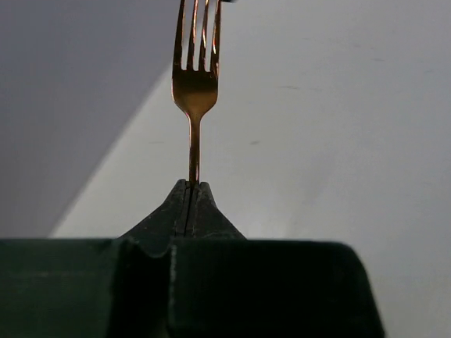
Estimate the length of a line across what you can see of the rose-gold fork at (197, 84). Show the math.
Physical size: about 2.3 cm
Edge pixels: (171, 83), (218, 85)
Size in the image = sqrt((218 - 171)^2 + (85 - 83)^2) = 47 px
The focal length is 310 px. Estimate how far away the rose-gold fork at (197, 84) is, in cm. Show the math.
Depth = focal length * physical size / size in the image = 310 * 2.3 / 47 = 15.2 cm
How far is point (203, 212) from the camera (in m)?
0.101
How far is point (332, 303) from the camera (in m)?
0.030
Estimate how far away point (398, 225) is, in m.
0.350
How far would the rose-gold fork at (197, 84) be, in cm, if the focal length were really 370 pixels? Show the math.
Depth = focal length * physical size / size in the image = 370 * 2.3 / 47 = 18.1 cm
